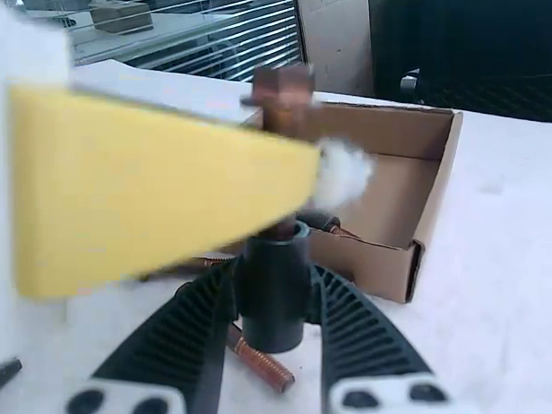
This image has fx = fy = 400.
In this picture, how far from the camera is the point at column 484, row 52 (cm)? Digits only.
62.2
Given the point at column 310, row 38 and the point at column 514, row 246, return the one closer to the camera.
point at column 514, row 246
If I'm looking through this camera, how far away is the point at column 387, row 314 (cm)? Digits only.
20.5
